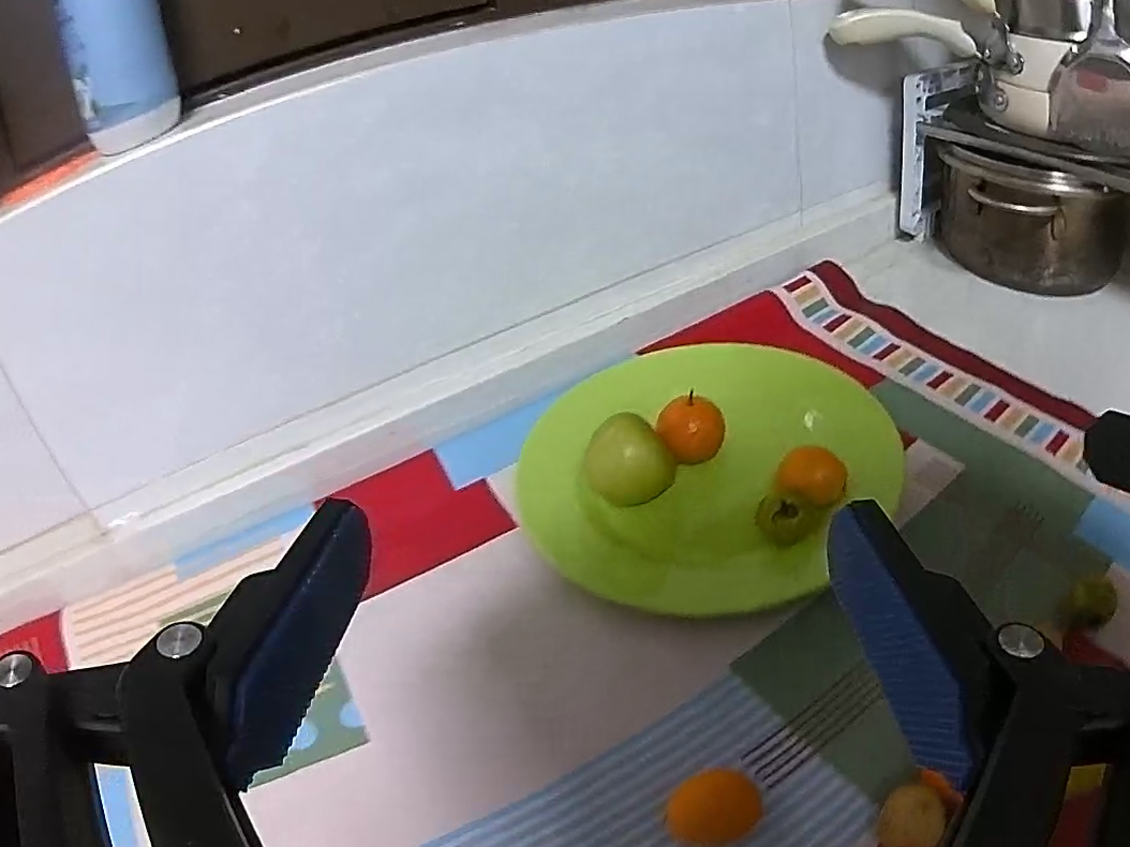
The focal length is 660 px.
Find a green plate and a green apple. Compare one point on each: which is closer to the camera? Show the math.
Green plate: at (833, 417), depth ≈ 38.3 cm
Green apple: at (629, 457), depth ≈ 34.2 cm
Depths: 34.2 < 38.3
Answer: green apple
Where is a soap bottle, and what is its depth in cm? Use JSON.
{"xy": [109, 31], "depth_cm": 24.3}
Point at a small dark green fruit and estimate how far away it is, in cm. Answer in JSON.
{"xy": [782, 519], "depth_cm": 30.7}
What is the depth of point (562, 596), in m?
0.316
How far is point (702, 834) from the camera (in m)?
0.184
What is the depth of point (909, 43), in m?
0.550
